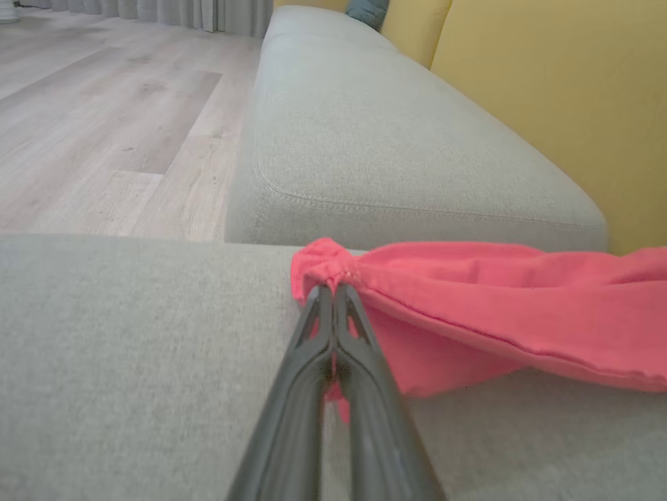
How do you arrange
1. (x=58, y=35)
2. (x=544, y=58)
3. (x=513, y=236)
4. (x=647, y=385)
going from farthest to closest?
1. (x=58, y=35)
2. (x=544, y=58)
3. (x=513, y=236)
4. (x=647, y=385)

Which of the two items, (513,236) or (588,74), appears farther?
(588,74)

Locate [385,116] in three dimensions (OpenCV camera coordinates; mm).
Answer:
(86, -221, 570)

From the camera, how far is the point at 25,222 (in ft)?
2.499

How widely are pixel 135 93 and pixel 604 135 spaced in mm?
1700

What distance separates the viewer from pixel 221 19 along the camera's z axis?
9.661ft

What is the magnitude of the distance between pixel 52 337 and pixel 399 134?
48.1 cm

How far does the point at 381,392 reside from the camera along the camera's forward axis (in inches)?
2.61

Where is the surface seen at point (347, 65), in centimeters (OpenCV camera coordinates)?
(3.6, -47.3, 88.1)

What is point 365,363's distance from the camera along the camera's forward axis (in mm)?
73

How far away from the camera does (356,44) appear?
1196 mm

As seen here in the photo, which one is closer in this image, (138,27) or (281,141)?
(281,141)

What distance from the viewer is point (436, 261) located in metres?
0.218

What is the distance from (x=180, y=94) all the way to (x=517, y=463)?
1.821 metres

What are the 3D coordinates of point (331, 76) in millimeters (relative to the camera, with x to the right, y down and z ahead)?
(-6, -375, 746)

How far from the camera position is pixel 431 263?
21.3 centimetres

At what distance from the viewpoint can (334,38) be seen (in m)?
1.235

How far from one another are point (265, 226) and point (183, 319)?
229mm

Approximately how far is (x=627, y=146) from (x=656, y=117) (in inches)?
2.08

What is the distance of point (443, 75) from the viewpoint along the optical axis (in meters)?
1.200

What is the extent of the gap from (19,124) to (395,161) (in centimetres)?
135.4

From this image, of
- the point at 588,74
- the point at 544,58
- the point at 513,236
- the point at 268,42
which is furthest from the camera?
the point at 268,42

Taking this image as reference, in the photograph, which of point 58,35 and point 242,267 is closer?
point 242,267
